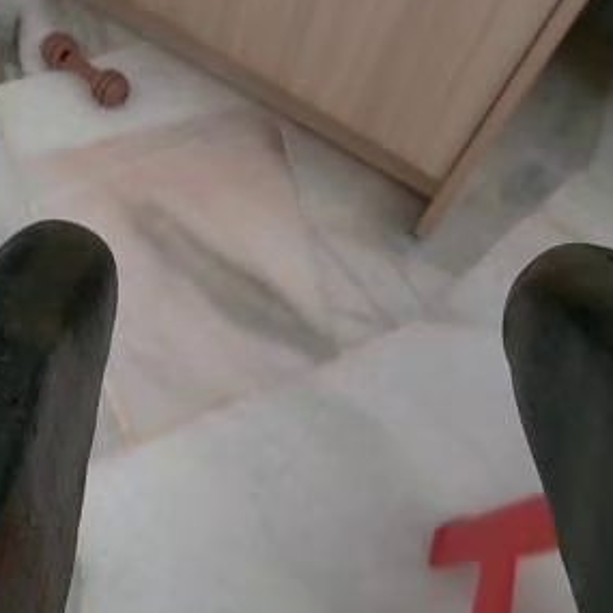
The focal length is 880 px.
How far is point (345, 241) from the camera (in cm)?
90.7
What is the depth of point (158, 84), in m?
0.968
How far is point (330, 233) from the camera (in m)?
0.910
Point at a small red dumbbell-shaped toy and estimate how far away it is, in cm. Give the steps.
Pixel: (61, 52)
Edge pixels: (46, 39), (124, 100)
Size in pixels = √((124 − 46)² + (100 − 39)²) = 99 px
Physical size ≈ 11.0 cm
Depth = focal length × physical size / size in pixels = 880 × 11.0 / 99 = 97.8 cm
